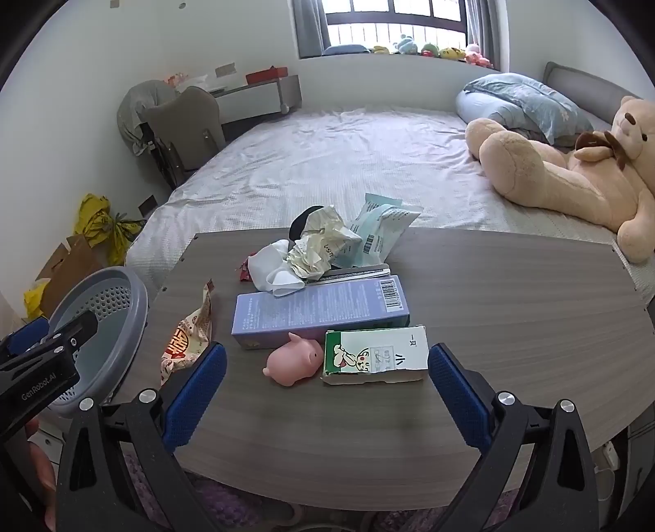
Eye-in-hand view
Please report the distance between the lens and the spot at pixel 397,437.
156 millimetres

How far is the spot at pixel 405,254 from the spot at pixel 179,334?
266 millimetres

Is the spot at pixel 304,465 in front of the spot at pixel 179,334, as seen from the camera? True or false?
true

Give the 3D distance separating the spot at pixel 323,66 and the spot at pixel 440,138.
1028 millimetres

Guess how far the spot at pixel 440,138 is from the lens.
863 millimetres

